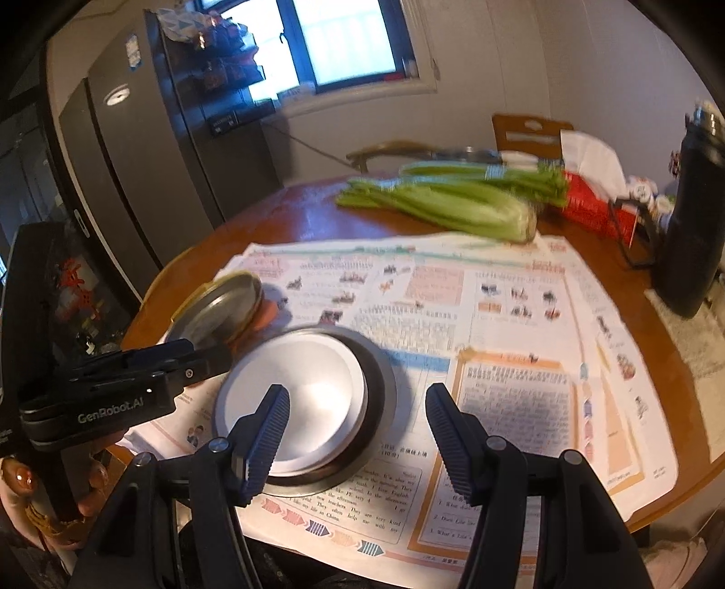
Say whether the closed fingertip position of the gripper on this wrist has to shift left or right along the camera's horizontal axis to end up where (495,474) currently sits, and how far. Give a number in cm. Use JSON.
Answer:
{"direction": "right", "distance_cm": 3.7}

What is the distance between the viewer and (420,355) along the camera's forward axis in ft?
0.803

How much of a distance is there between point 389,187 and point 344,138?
1049 mm

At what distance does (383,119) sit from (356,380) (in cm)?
140.8

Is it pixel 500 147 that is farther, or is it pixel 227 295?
pixel 500 147

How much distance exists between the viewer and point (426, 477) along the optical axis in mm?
168

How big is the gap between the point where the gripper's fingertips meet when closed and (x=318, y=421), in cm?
8.6

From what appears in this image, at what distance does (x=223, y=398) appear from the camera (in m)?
0.179

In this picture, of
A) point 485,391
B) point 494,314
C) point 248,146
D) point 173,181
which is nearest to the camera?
point 485,391

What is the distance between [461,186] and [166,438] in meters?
0.513

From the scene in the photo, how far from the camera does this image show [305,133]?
122.0cm

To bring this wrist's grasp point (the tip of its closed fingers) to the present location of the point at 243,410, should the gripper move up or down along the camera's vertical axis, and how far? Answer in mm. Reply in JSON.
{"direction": "down", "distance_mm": 31}

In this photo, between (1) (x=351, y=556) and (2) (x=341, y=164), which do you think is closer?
(1) (x=351, y=556)

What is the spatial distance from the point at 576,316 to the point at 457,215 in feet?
0.727

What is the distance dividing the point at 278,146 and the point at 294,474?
5.199 ft

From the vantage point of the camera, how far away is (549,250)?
0.320m

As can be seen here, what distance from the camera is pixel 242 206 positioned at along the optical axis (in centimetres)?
110.9

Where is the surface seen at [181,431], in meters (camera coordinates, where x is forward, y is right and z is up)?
(0.227, -0.184, -0.119)

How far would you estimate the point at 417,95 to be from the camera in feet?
3.319

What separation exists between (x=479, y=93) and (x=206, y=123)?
1.247m

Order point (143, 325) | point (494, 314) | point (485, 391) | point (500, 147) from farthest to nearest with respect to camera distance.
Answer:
point (500, 147) > point (143, 325) > point (494, 314) > point (485, 391)

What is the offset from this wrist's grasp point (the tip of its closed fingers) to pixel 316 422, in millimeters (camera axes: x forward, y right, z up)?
(68, -34, -43)

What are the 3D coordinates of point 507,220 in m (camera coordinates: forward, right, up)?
(0.324, 0.200, 0.130)

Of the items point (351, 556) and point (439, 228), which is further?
point (439, 228)

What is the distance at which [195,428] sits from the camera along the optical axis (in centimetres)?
22.9

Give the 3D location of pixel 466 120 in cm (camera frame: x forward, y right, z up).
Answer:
(105.0, 53.2, 97.4)

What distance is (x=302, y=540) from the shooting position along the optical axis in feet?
0.481
